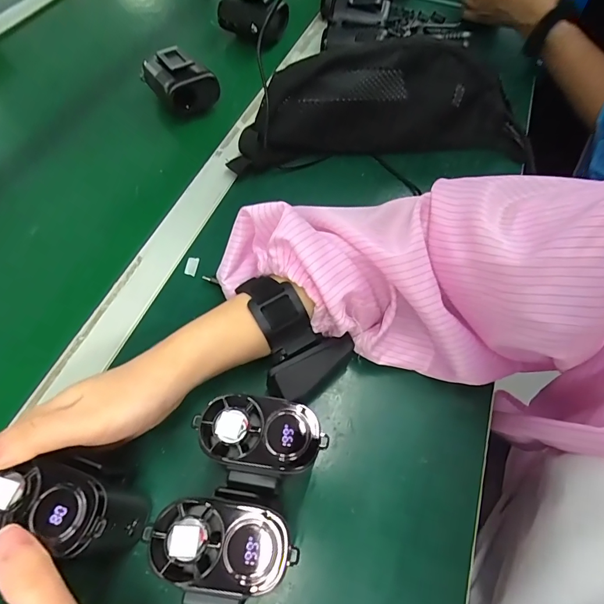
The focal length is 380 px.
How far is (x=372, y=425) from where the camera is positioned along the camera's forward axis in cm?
29.3

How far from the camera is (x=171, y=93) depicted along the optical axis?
0.449m

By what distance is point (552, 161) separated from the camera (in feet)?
1.743

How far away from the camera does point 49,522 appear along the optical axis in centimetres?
18.6

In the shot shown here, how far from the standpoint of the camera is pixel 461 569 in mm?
247

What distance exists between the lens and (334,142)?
42.9cm

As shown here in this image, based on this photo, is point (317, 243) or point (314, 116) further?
point (314, 116)

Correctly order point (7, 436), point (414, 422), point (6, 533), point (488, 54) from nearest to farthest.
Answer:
point (6, 533) < point (7, 436) < point (414, 422) < point (488, 54)

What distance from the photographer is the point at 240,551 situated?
0.183 meters

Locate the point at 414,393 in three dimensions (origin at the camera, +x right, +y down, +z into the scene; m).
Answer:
(0.090, 0.073, 0.305)

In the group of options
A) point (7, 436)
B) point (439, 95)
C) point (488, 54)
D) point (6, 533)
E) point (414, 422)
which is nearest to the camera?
point (6, 533)

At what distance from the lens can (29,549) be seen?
17.5 centimetres

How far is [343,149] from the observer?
17.16 inches

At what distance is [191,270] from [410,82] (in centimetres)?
29.3

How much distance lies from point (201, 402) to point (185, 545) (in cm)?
12.4

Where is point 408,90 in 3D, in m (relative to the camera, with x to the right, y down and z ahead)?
(0.111, -0.220, 0.400)

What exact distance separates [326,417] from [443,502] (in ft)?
0.325

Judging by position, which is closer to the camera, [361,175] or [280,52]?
[361,175]

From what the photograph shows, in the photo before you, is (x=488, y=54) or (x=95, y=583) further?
(x=488, y=54)

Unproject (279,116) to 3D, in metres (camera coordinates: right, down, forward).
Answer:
(-0.024, -0.198, 0.412)

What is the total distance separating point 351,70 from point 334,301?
281 millimetres

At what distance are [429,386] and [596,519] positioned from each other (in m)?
0.129

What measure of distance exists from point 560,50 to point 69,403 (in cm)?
64.1
